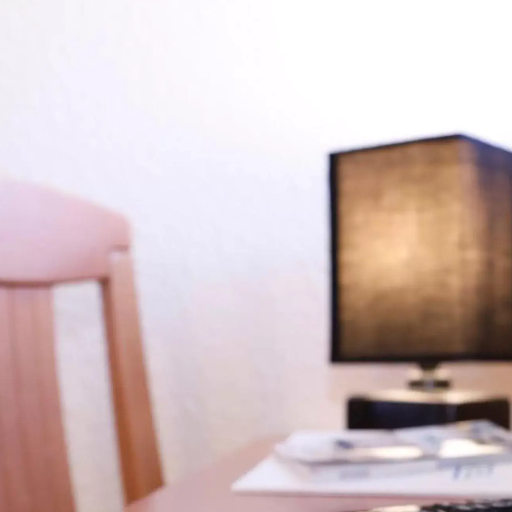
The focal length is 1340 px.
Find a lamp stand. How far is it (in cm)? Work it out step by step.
Pixel: (425, 404)
Endpoints: (346, 407), (511, 402)
Span in the image = √((511 − 346)² + (407 − 402)²) = 165 px
True span ≈ 13.1 cm
Distance from the camera = focal length × true span ÷ span in the image = 1340 × 13.1 ÷ 165 = 106.4 cm
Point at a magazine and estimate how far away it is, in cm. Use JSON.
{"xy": [401, 450], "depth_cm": 87.5}
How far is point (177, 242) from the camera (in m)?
1.22
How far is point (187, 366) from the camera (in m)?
1.23
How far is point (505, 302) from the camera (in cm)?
109.6
